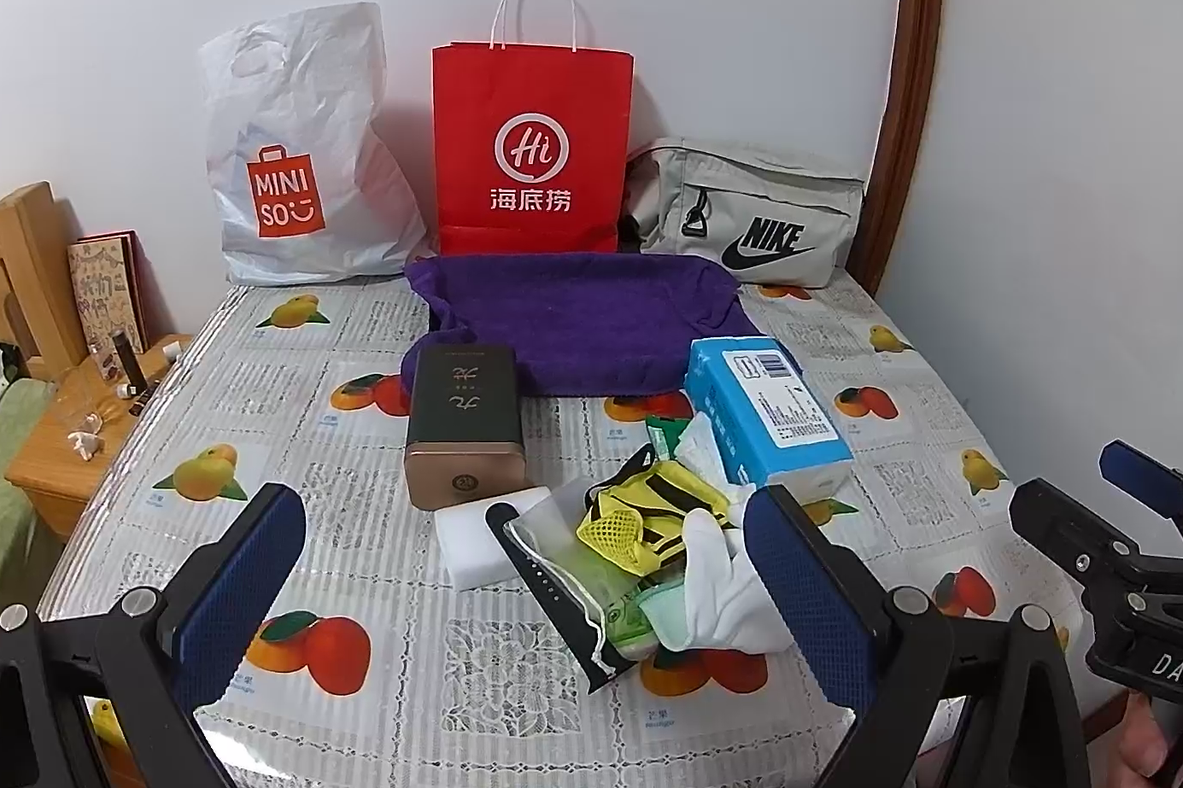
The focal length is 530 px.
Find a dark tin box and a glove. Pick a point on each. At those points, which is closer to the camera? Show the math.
Dark tin box: at (463, 420), depth: about 35.6 cm
Glove: at (723, 591), depth: about 26.0 cm
Compare the depths: 26.0 < 35.6
Closer: glove
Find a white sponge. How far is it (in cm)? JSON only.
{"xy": [480, 539], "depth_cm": 31.0}
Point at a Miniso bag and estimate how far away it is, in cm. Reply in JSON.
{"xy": [296, 155], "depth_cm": 48.6}
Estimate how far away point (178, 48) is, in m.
0.556
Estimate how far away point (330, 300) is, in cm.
58.0
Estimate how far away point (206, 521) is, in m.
0.327
